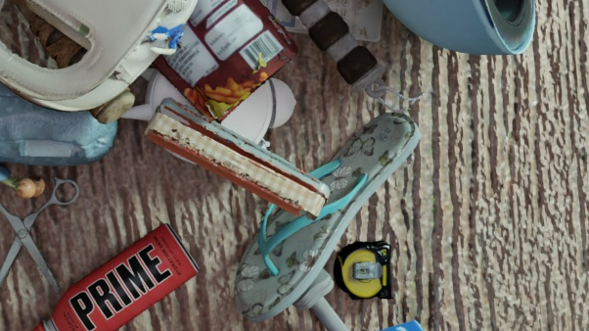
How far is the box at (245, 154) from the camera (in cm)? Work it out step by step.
Edges: (153, 116), (324, 206)
Actual span: about 18.2 cm
Span in pixels = sqrt((324 - 153)^2 + (206 - 116)^2) = 193 px
Focal length: about 900 px
Distance from the camera = focal length * actual span / span in pixels = 900 * 18.2 / 193 = 84.9 cm
